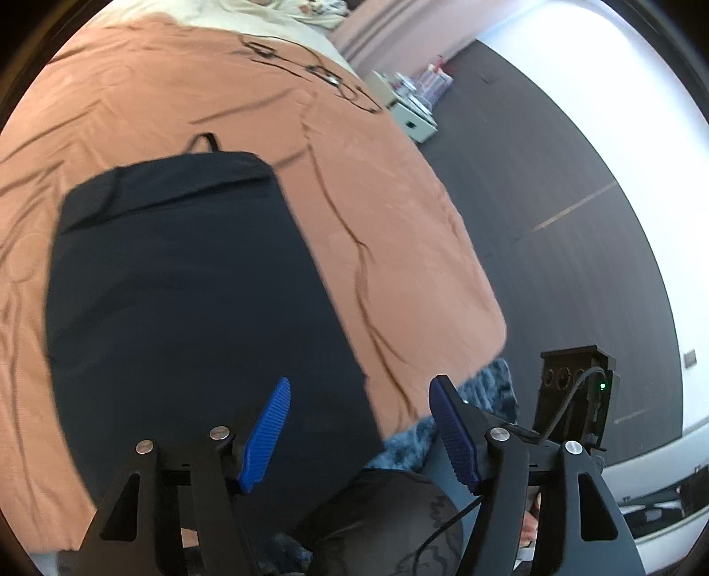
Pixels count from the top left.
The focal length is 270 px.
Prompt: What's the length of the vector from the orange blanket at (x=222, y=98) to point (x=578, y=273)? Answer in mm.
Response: roughly 1406 mm

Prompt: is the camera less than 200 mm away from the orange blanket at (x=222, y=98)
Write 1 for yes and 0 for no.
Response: 0

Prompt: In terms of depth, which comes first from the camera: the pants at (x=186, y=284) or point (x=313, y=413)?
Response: the pants at (x=186, y=284)

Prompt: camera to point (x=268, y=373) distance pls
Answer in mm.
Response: roughly 196 mm

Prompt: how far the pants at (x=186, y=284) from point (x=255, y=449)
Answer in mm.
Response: roughly 154 mm

